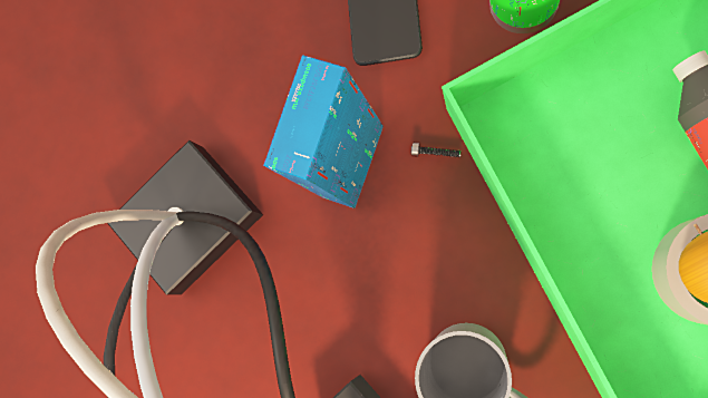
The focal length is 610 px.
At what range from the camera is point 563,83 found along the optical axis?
0.609m

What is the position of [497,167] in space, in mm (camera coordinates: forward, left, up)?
(611, -145, 31)

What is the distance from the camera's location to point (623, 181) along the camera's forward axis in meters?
0.583

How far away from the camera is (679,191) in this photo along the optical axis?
0.571 metres

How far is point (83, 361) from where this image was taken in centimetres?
34.7

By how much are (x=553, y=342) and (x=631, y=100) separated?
0.814ft

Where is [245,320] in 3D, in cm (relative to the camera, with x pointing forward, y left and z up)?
(64.8, 11.4, -12.9)

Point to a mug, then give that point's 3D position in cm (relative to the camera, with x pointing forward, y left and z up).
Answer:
(468, 379), at (58.7, -11.3, -17.7)

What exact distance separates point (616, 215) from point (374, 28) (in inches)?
12.26

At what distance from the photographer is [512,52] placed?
0.552 meters

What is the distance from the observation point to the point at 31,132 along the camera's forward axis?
2.410 feet

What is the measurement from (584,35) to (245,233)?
0.376 m

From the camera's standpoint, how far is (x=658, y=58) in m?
0.593

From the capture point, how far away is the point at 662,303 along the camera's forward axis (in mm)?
560

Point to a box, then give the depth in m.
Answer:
[325, 133], 0.477 m
